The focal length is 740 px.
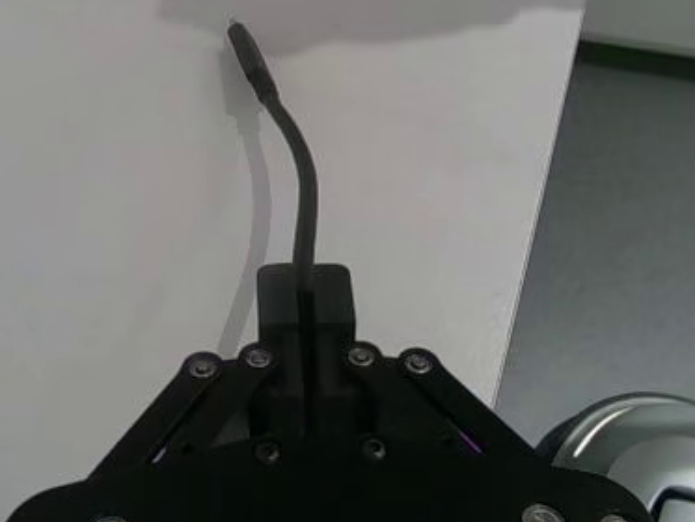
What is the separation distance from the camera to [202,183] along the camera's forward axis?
0.833ft

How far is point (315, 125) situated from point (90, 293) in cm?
10.1

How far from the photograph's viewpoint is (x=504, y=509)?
0.108 meters

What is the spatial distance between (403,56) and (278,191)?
3.06 inches

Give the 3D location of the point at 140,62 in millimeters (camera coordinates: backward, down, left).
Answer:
(-279, -78, 81)

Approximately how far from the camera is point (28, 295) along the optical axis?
0.742 feet

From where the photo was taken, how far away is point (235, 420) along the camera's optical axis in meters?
0.140

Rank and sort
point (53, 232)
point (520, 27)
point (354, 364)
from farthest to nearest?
point (520, 27) → point (53, 232) → point (354, 364)

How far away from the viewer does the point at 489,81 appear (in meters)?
0.281

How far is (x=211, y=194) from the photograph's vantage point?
0.252 metres

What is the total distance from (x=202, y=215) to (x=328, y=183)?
45 millimetres

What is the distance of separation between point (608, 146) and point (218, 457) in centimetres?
93.5

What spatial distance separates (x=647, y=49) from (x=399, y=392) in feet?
3.164

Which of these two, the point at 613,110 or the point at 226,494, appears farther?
the point at 613,110

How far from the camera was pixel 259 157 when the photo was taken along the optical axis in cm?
26.1

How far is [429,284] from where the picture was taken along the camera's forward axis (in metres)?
0.240

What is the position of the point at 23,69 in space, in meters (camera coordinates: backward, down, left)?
(-0.271, -0.074, 0.125)

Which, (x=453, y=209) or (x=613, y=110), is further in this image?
(x=613, y=110)

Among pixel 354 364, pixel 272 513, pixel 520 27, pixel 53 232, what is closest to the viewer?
pixel 272 513

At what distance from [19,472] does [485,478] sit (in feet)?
0.472

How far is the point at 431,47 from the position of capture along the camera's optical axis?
11.32 inches

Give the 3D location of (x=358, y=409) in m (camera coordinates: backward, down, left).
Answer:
(-0.150, 0.030, -0.002)

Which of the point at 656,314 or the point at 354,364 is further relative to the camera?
the point at 656,314
